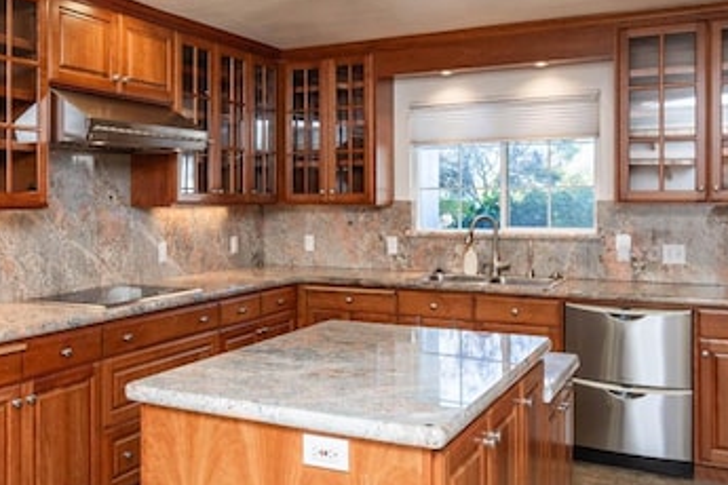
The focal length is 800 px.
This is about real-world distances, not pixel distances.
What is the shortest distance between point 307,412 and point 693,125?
3445 millimetres

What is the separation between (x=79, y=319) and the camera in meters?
3.24

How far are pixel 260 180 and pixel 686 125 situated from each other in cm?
254

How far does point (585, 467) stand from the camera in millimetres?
4456

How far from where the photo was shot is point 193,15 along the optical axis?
14.3ft

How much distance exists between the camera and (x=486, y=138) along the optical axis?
5290 millimetres

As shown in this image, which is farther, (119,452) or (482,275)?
(482,275)

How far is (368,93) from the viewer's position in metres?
5.26

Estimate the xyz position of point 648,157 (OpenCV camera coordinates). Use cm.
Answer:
(158, -49, 472)

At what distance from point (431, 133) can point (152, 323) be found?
2.49 m

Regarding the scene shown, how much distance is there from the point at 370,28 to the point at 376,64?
1.33 ft

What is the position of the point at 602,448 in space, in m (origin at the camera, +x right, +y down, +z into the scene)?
(1.22, 1.07, 4.45)

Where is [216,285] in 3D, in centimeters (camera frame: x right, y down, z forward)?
(-84, 24, 448)

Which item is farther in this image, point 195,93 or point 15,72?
point 195,93

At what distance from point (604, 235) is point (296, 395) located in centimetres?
340

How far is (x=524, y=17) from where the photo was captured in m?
4.64

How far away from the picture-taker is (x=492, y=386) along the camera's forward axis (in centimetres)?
215

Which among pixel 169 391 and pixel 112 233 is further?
pixel 112 233

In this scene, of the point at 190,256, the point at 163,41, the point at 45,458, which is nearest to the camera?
the point at 45,458

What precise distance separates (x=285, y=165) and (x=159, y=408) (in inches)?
139

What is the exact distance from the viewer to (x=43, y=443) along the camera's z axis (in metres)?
3.11

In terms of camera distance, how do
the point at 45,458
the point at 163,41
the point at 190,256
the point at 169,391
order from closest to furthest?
the point at 169,391
the point at 45,458
the point at 163,41
the point at 190,256

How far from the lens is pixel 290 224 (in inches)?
231
